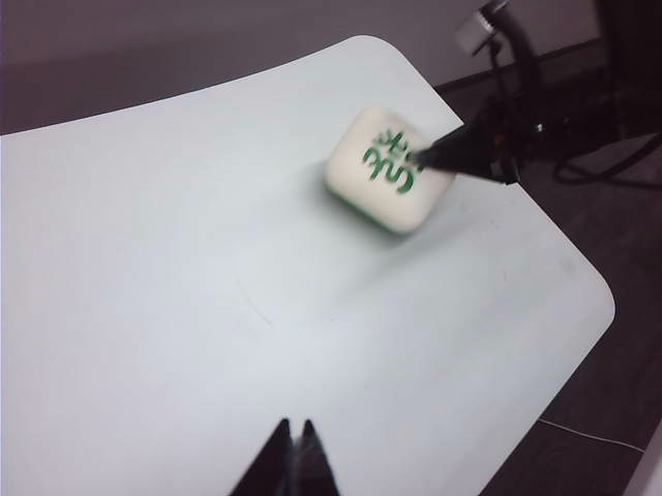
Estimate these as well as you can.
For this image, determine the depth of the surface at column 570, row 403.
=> The camera is 48.2 inches from the surface at column 570, row 403.
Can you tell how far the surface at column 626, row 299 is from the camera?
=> 59.1 inches, roughly.
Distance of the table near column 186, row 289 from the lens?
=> Somewhere near 14.2 inches.
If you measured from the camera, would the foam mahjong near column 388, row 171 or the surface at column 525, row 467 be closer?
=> The foam mahjong near column 388, row 171, I think.
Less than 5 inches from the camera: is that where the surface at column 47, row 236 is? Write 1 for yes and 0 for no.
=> 0
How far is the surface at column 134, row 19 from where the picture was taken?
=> About 29.4 inches.
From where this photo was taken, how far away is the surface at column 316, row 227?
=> Its depth is about 17.1 inches.
